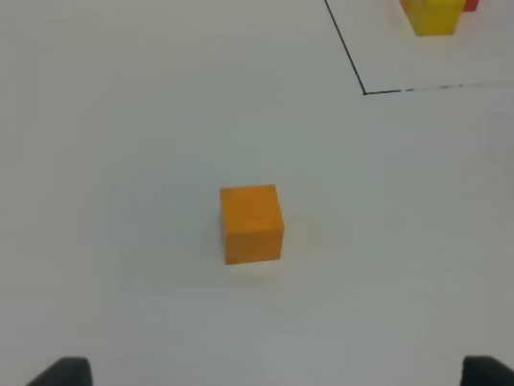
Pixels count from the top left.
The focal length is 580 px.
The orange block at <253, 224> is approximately 4.0 cm in width.
